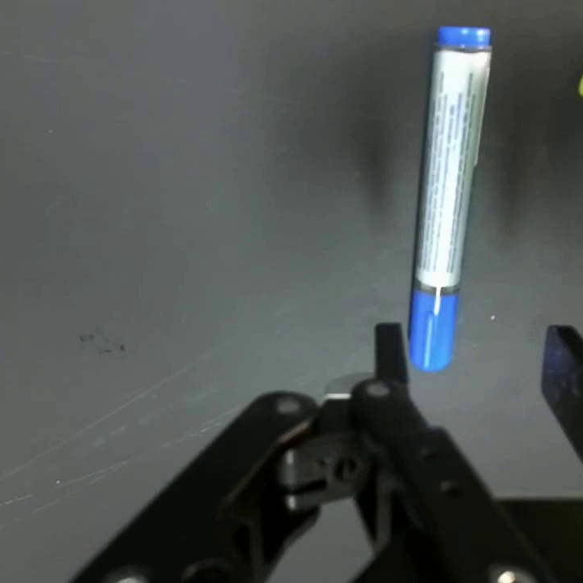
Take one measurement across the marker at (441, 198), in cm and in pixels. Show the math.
Physical size ≈ 1.3 cm
Opposite edges: (421, 196), (469, 201)
Size in the image = sqrt((469 - 421)^2 + (201 - 196)^2) = 48 px
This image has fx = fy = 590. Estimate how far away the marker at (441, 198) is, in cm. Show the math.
Depth = focal length * physical size / size in the image = 590 * 1.3 / 48 = 16.0 cm
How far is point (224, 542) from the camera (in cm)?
8.5
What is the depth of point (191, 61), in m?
0.207
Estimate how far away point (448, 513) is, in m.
0.082
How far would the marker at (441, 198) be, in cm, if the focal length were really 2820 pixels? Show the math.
Depth = focal length * physical size / size in the image = 2820 * 1.3 / 48 = 76.4 cm
